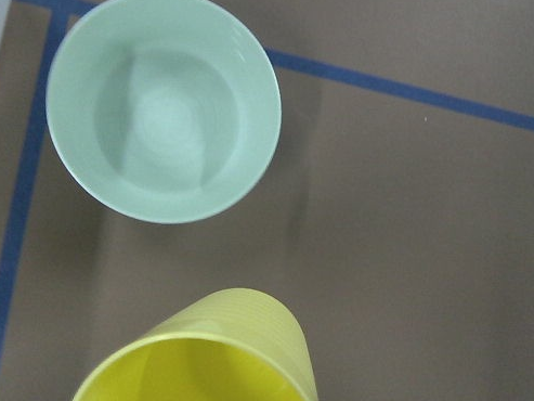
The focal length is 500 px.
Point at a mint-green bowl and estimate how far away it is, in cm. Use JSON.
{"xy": [164, 95], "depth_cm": 30.6}
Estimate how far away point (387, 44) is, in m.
0.346
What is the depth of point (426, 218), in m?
0.345
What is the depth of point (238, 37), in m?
0.283
